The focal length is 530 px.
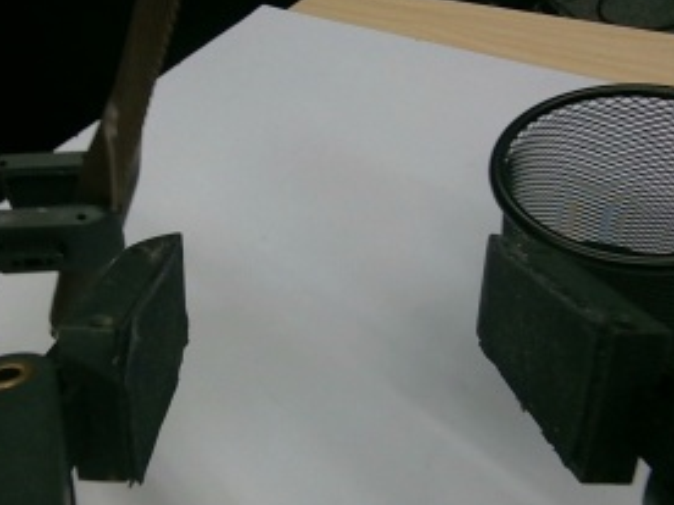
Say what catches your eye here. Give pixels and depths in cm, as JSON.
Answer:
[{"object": "cup", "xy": [645, 171], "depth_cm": 23.3}]

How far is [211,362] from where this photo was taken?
286mm

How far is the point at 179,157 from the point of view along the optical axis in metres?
0.41

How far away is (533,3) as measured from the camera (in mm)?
1579

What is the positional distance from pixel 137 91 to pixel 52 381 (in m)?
0.08

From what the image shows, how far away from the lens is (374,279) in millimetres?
301

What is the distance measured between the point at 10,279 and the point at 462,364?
0.31 meters

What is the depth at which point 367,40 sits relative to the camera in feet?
1.52

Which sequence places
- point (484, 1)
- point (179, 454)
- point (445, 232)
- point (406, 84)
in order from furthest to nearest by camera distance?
point (484, 1) > point (406, 84) > point (445, 232) > point (179, 454)

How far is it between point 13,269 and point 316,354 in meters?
0.16

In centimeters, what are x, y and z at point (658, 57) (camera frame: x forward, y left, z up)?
(39.9, -23.0, 14.1)

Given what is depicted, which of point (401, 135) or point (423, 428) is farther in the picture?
point (401, 135)

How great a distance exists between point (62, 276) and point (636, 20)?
65.73 inches

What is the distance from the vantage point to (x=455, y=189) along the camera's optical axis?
13.09 inches

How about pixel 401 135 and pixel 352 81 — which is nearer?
pixel 401 135

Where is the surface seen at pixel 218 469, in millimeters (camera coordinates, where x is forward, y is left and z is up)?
(248, 56, -102)

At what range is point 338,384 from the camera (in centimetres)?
26.5

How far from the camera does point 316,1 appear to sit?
574mm
